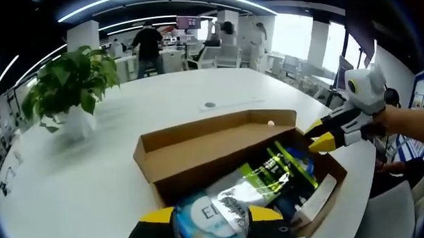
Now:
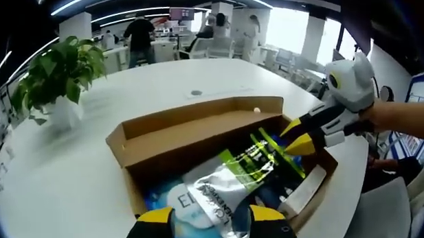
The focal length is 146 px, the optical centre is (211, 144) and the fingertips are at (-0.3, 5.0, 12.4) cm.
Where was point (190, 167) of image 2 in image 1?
[213, 181]
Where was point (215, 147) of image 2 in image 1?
[236, 161]
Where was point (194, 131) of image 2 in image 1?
[213, 145]
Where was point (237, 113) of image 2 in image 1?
[251, 126]
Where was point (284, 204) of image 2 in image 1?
[299, 212]
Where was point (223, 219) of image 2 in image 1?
[244, 228]
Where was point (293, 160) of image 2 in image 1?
[306, 171]
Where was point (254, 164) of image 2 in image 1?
[271, 176]
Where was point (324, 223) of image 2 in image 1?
[334, 228]
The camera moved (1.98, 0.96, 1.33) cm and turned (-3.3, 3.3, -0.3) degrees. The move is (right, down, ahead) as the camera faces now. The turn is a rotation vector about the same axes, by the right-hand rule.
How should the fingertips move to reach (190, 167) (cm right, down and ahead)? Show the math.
Match in image 1: (213, 181)
Lens distortion: small
With the camera's turn undone = (213, 181) rotated by (3.3, -3.3, 0.3) degrees = (204, 172)
Shift in x = 204 - 190 = 14 px
Pixels from centre = 204 - 211 = -7 px
Depth = (focal length · move right - pixels from centre · move ahead) / shift = (146 · 1.98 - (-7) · 1.33) / 14 = (289.08 - (-9.31)) / 14 = 298.39 / 14 = 21.3 cm
Right of the camera = (x - centre x) · depth / focal length = (190 - 211) · 21.3 / 146 = -3.1 cm
Down from the camera = (y - centre y) · depth / focal length = (167 - 144) · 21.3 / 146 = 3.4 cm
From the fingertips = (right, down, depth) - fingertips = (-3.1, 3.4, 21.3) - (-0.3, 5.0, 12.4) = (-2.8, -1.6, 8.9) cm
Between the fingers? no
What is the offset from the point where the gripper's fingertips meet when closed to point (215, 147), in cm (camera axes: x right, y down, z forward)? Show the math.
Match in image 1: (236, 161)
Lens distortion: small
With the camera's turn undone = (236, 161) rotated by (3.3, -3.3, 0.3) degrees = (227, 153)
Shift in x = 227 - 215 = 12 px
Pixels from centre = 227 - 211 = 16 px
Depth = (focal length · move right - pixels from centre · move ahead) / shift = (146 · 1.98 - 16 · 1.33) / 12 = (289.08 - 21.28) / 12 = 267.8 / 12 = 22.3 cm
Right of the camera = (x - centre x) · depth / focal length = (215 - 211) · 22.3 / 146 = 0.6 cm
Down from the camera = (y - centre y) · depth / focal length = (147 - 144) · 22.3 / 146 = 0.5 cm
From the fingertips = (right, down, depth) - fingertips = (0.6, 0.5, 22.3) - (-0.3, 5.0, 12.4) = (0.9, -4.5, 9.9) cm
Between the fingers? no
